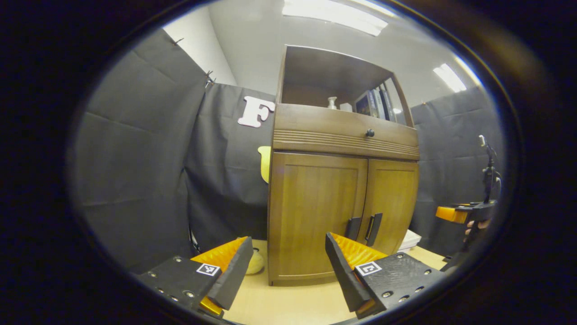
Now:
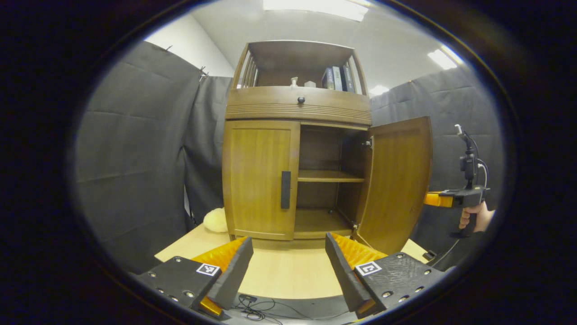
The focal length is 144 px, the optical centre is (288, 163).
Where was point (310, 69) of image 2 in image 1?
[341, 89]
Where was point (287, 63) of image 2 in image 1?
[319, 80]
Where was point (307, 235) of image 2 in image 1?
hidden
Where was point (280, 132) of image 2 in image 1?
[347, 172]
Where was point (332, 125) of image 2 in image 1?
[389, 161]
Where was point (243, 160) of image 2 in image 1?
[301, 205]
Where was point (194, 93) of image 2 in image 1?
[199, 102]
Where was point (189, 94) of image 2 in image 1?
[195, 104]
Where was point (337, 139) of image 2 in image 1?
hidden
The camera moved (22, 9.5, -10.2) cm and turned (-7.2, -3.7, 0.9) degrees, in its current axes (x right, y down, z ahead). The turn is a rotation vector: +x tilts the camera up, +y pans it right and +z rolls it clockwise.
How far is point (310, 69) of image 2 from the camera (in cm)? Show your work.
Same point in image 1: (341, 89)
Lens distortion: too large to triangulate
Estimated depth: about 75.2 cm
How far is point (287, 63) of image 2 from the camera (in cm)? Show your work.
Same point in image 1: (319, 80)
Lens distortion: too large to triangulate
Estimated depth: about 70.6 cm
